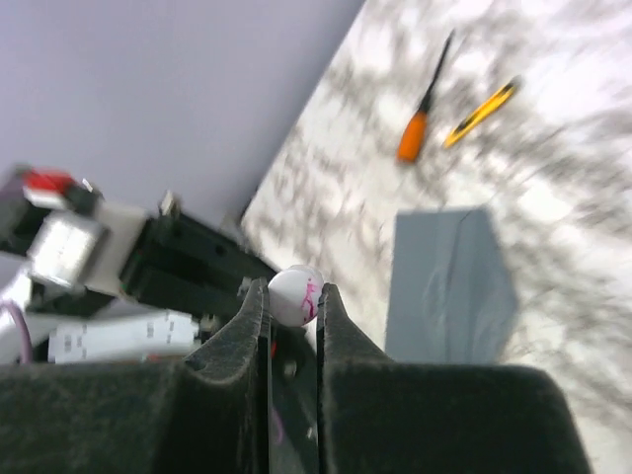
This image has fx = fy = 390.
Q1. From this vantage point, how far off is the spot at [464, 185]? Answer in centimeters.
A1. I'd say 47.6 cm.

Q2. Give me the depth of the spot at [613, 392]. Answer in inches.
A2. 13.5 in or so.

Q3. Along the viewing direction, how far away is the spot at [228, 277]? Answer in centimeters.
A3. Its depth is about 28.2 cm.

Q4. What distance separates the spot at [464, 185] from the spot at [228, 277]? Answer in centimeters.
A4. roughly 32.7 cm

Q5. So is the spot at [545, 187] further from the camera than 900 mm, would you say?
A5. no

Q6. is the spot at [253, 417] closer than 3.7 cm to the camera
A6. no

